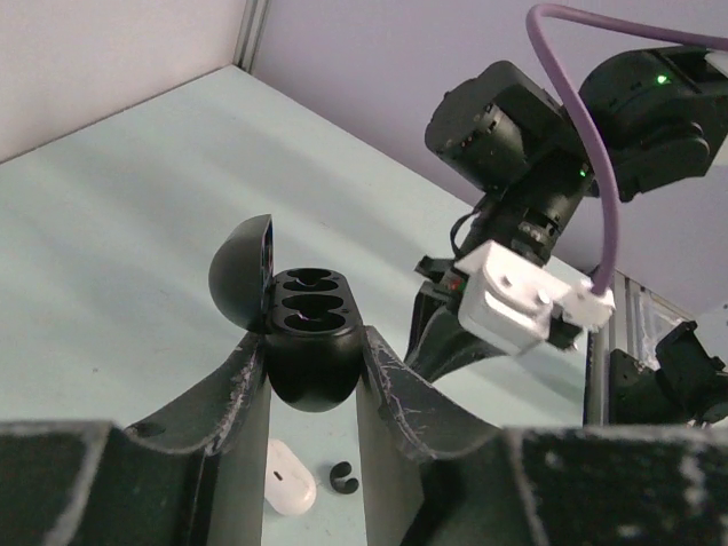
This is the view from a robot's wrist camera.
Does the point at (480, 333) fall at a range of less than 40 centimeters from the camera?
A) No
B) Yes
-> B) Yes
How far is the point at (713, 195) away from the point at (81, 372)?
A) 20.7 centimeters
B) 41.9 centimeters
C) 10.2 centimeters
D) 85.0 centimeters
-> D) 85.0 centimeters
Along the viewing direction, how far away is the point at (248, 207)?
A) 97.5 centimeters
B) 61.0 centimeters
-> B) 61.0 centimeters
